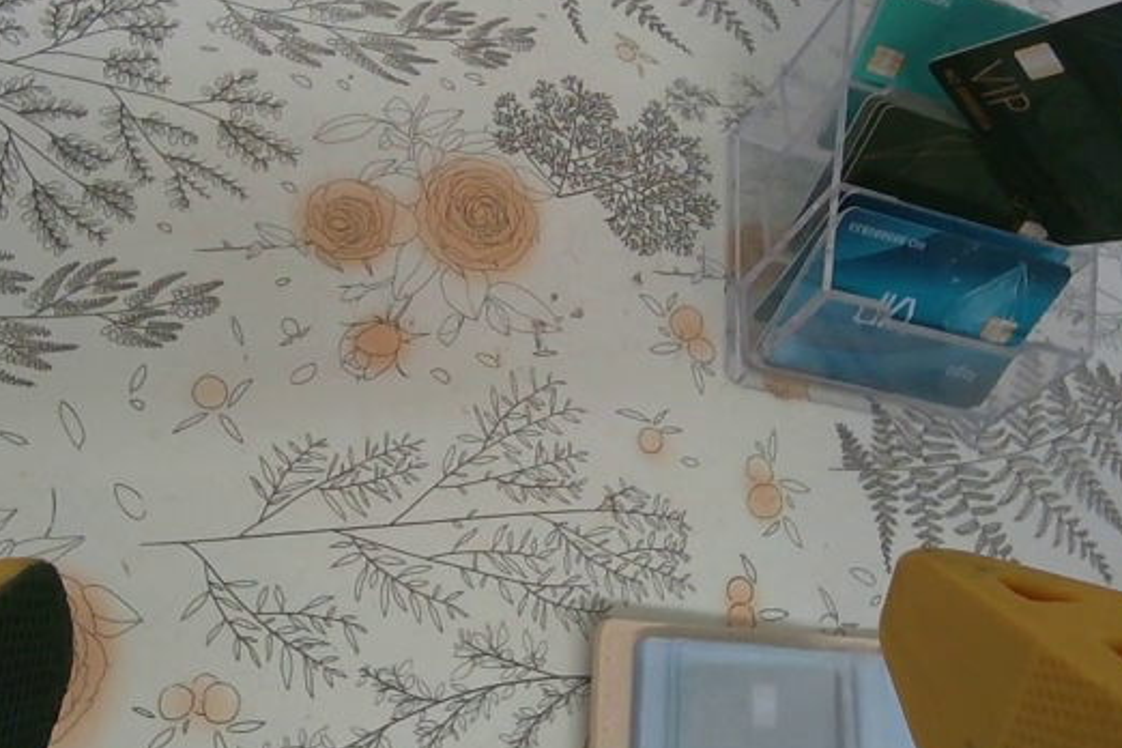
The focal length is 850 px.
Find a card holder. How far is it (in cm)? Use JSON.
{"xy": [847, 347], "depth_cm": 26.3}
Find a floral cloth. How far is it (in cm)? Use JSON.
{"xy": [252, 140], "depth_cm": 25.6}
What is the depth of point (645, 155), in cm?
29.7
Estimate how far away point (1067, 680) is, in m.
0.07
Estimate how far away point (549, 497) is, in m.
0.25
